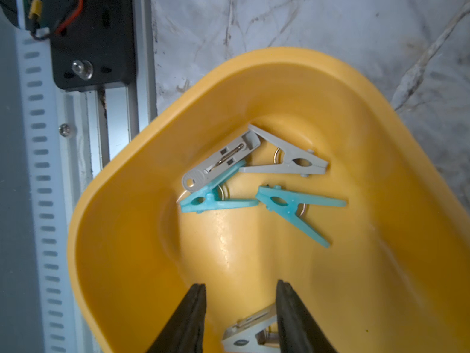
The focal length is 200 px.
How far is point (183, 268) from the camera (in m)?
0.159
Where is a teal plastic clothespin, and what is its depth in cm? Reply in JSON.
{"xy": [280, 200], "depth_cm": 13.4}
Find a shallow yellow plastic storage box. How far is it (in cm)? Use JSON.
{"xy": [408, 290], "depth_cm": 13.0}
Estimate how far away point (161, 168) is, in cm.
12.0
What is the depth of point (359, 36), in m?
0.129
